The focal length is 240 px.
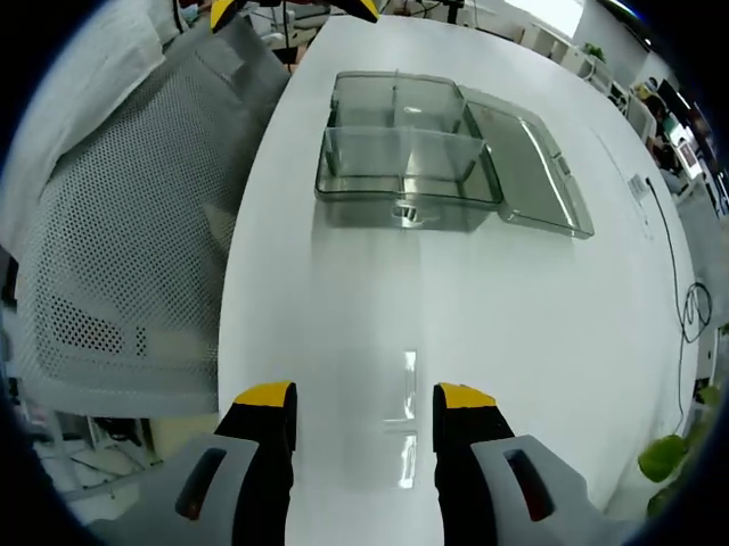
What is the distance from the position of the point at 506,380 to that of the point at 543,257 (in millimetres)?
109

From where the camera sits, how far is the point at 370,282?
162mm

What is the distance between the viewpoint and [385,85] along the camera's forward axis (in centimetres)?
18.4

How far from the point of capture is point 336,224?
0.173 meters

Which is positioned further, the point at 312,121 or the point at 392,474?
the point at 312,121

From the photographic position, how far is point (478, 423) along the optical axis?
64 millimetres

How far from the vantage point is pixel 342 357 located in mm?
149

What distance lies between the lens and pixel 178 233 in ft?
0.474

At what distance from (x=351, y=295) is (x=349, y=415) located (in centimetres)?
8.1

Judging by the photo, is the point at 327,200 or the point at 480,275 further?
the point at 480,275

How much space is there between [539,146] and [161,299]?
0.366 metres

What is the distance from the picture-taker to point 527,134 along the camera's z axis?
7.08 inches

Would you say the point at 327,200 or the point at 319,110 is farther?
the point at 319,110

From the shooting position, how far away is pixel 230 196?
0.626ft

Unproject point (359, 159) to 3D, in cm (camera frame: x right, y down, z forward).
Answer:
(-0.5, -9.0, 16.8)

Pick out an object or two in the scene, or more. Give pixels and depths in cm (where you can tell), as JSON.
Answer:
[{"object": "grey mesh chair", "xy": [127, 262]}, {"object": "box", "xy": [404, 165], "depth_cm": 17.5}, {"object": "lid", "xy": [530, 171], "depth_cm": 16.5}]

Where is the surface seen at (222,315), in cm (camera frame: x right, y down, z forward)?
(-10.6, 2.8, 15.5)

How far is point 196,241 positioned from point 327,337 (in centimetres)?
13.1
